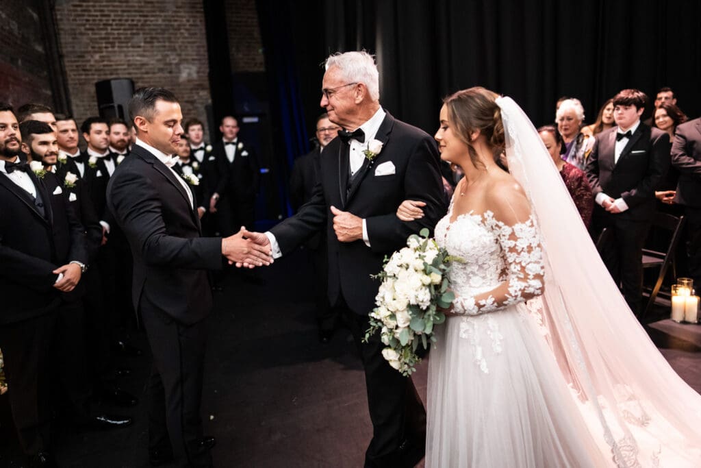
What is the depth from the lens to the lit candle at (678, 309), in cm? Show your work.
Opposite edges: (678, 295), (677, 322)
True size across the view ~ 22.3 cm
Size in pixels = sqrt((678 - 677)**2 + (322 - 295)**2) = 27 px
Focal length ~ 490 px
Distance = focal length * true size / size in pixels = 490 * 22.3 / 27 = 404.7 cm
